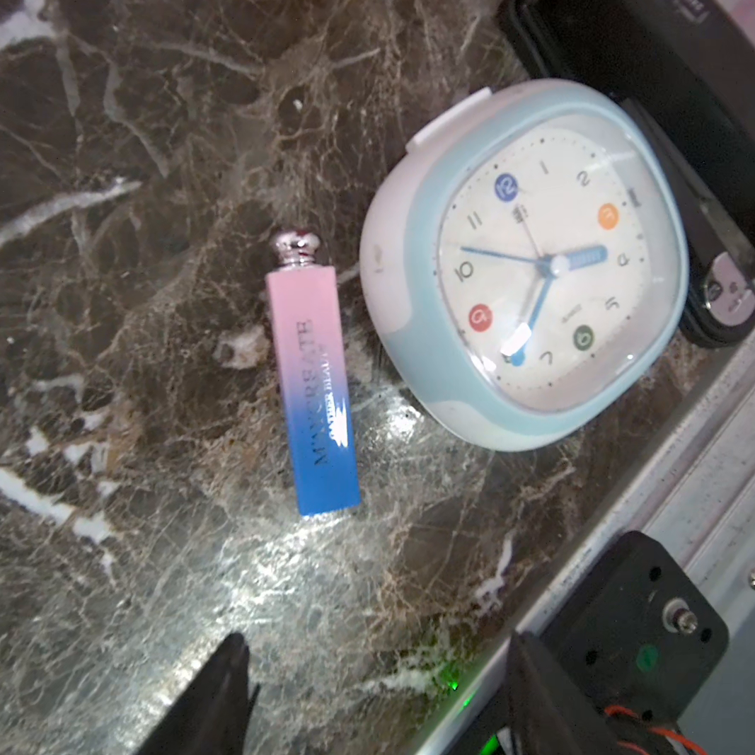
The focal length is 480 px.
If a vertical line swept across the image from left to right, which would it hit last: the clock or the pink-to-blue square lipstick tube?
the clock
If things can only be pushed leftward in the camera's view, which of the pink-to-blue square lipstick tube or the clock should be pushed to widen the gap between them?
the pink-to-blue square lipstick tube
